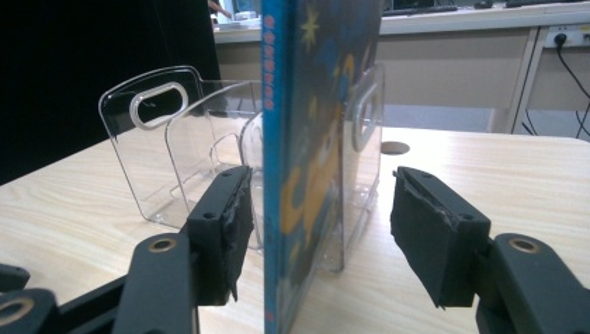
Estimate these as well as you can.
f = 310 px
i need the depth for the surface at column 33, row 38 roughly 110.7 centimetres
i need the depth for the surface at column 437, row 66 roughly 140.7 centimetres
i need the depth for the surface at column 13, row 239 roughly 34.4 centimetres
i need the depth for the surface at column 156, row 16 roughly 142.2 centimetres
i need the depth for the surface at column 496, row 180 roughly 35.6 centimetres
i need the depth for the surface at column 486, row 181 roughly 35.6 centimetres
